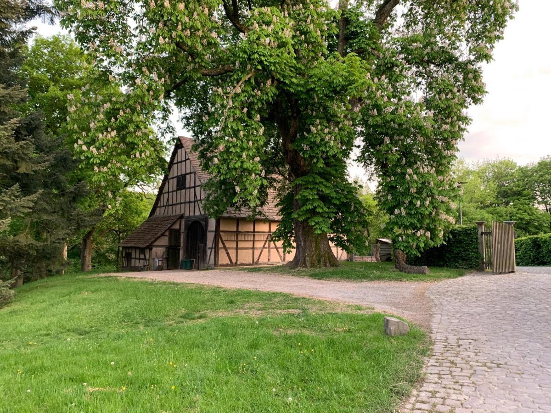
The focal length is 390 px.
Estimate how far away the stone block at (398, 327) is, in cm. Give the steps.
Opposite edges: (384, 326), (409, 326)
True span ≈ 36.8 cm
Span in the image = 409 − 384 = 25 px
Distance = focal length × true span ÷ span in the image = 390 × 36.8 ÷ 25 = 574.1 cm
